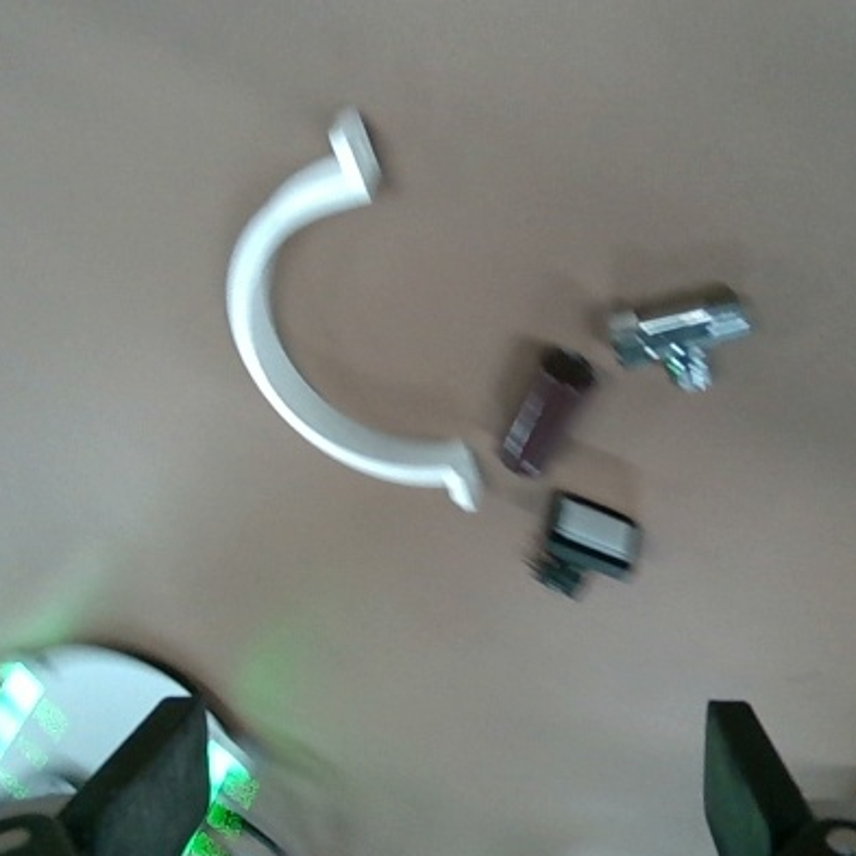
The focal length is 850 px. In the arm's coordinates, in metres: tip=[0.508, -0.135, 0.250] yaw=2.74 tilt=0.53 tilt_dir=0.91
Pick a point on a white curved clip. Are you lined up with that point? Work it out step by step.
White curved clip: pixel (336, 184)
Going straight down, the gripper lands at: (568, 244)
Offset right in the image ≈ -0.098 m
Offset up in the image ≈ 0.029 m
Image right, in the arm's axes = (cos(yaw), sin(yaw)) = (cos(2.74), sin(2.74)) = (-0.920, 0.391)
Image up, in the arm's axes = (-sin(yaw), cos(yaw)) = (-0.391, -0.920)
Move = offset right · image right + offset up · image up = -0.098 · (-0.920, 0.391) + 0.029 · (-0.391, -0.920) = (0.079, -0.065) m
New position = tip + move = (0.508, -0.135) + (0.079, -0.065) = (0.587, -0.200) m
Length of the move = √(0.079² + (-0.065)²) = 0.102 m
Lined up (within 0.02 m)? 0.102 ≥ 0.02, so no
